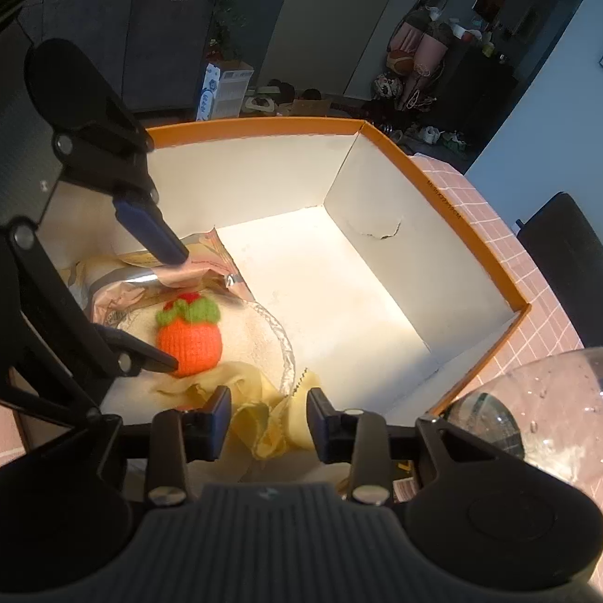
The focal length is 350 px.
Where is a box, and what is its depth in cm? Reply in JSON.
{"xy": [227, 78], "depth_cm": 129.7}
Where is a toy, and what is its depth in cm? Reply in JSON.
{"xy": [189, 333], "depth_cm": 18.8}
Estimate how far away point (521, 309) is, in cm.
20.7
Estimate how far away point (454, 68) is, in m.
1.873
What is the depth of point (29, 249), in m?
0.079
